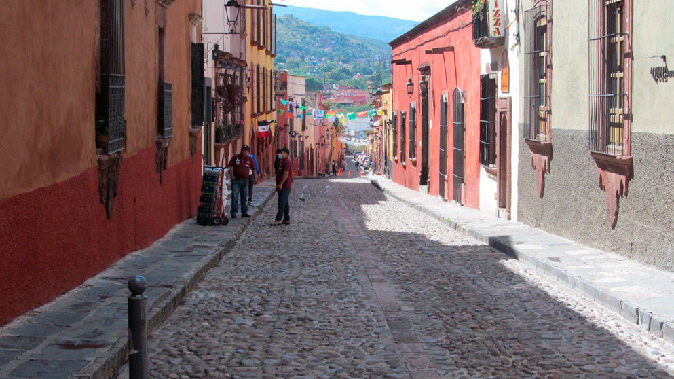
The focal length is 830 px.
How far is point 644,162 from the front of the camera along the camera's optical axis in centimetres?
973

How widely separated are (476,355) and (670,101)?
4.26 meters

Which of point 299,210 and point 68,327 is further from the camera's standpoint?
point 299,210

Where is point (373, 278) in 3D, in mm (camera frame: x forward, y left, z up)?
(9946, -437, -1057)

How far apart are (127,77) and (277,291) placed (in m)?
3.37

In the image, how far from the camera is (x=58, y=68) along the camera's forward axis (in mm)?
7461

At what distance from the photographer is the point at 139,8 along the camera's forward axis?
36.0ft

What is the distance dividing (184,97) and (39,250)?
854 centimetres

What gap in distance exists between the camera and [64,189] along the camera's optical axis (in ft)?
25.0

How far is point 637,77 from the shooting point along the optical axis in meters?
9.91

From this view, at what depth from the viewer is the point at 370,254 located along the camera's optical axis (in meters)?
12.0

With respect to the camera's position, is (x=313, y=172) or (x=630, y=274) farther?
(x=313, y=172)

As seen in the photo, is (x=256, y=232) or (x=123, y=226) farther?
(x=256, y=232)

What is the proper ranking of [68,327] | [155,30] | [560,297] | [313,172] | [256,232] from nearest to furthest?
[68,327]
[560,297]
[155,30]
[256,232]
[313,172]

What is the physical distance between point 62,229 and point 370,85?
52559 millimetres

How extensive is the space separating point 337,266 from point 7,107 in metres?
5.57

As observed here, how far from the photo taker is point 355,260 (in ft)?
37.6

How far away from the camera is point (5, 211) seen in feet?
20.3

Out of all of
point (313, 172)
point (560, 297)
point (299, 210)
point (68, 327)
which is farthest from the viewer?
point (313, 172)

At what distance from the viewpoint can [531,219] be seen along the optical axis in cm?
1462

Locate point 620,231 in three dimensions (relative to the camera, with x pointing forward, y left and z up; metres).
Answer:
(10.47, -3.56, -0.53)

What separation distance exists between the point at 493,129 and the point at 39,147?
12.1 meters

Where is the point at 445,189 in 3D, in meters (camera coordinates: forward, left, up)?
(23.09, -3.01, 0.01)
